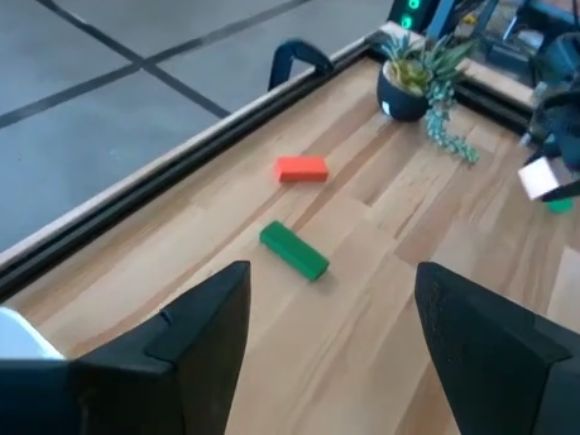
How far does the red block at <302, 168> sit to either side of the jaws in mm? Reply in plain English. Best guess: 13 mm to the left.
how far sideways is the small green rectangular wooden block at <302, 257> from the tool tip
I need it in mm. Reply in plain English. Close to 12 mm to the left.
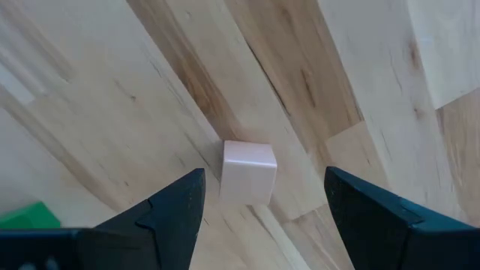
How far does the cube at <249, 172> sit to either side of the jaws in mm? Reply in plain English. Best guess: 8 mm to the left.
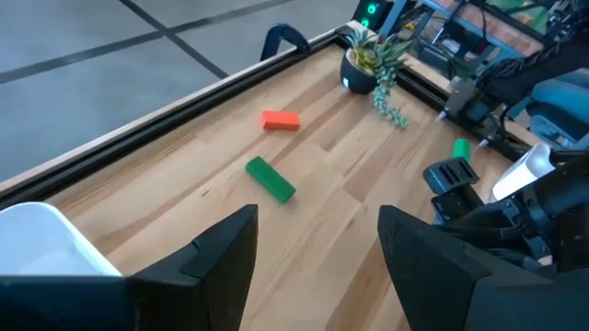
How far does the red block at <277, 119> sit to either side of the jaws in mm? Reply in plain English. Best guess: 43 mm to the left.
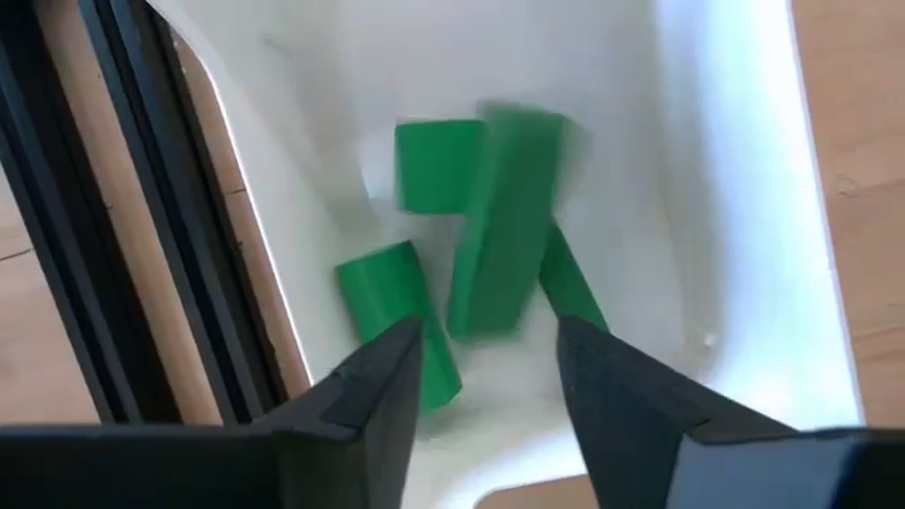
How far does the green block at <439, 146> sit to either side of the jaws in mm? Reply in plain English. Best guess: 16 mm to the left.
